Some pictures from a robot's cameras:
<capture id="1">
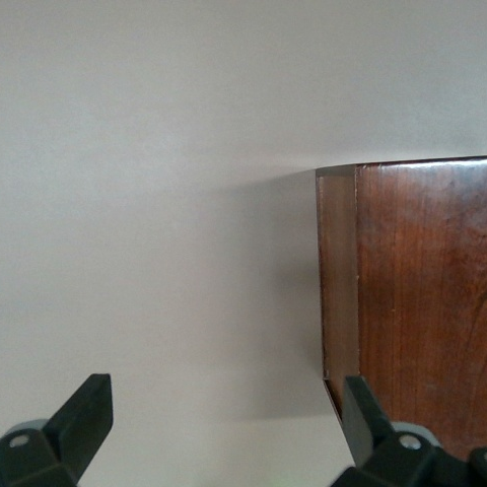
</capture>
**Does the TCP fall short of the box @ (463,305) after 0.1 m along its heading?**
Yep.

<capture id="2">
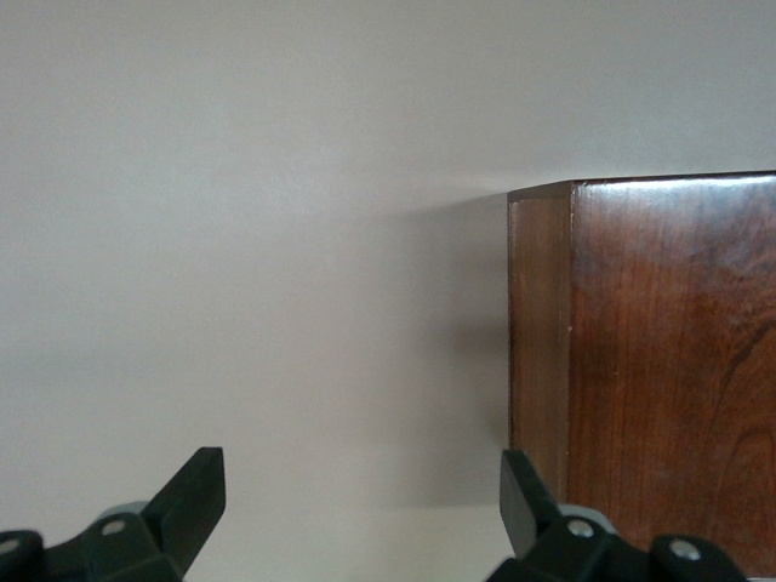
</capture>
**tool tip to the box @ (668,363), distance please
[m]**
0.309 m.

